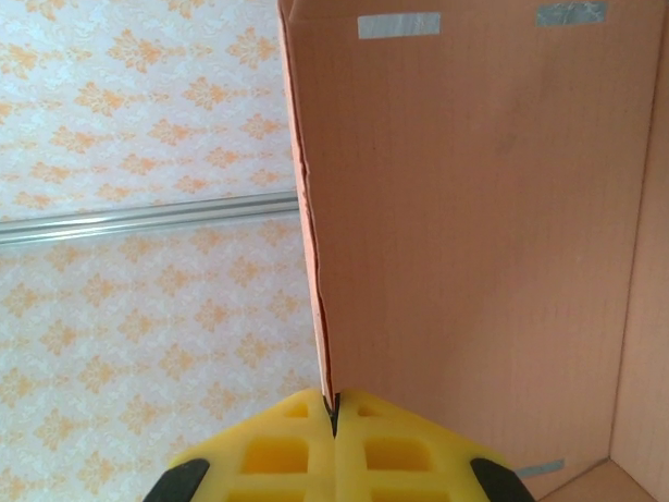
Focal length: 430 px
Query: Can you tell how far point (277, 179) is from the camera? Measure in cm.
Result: Depth: 74.9 centimetres.
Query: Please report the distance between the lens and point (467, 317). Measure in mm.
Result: Around 120 millimetres.
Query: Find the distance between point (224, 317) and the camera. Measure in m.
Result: Somewhere near 0.734 metres.
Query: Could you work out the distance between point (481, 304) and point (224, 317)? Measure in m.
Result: Around 0.663 metres.
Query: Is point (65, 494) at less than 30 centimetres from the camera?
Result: nope
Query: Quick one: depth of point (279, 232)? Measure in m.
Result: Its depth is about 0.801 metres.
